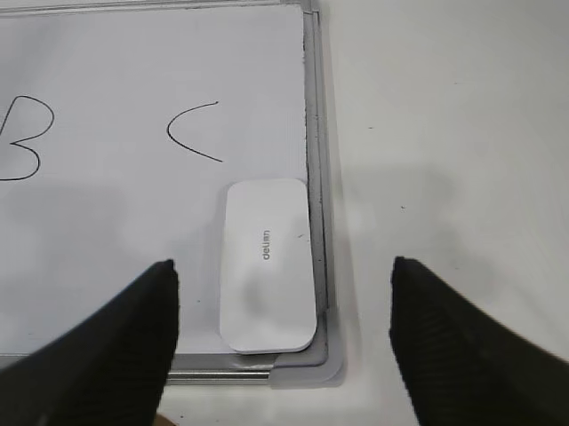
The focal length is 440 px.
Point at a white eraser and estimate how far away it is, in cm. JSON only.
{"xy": [266, 265], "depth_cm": 27.9}
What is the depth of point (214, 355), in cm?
27.6
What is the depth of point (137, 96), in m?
0.434
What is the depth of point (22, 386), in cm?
6.6
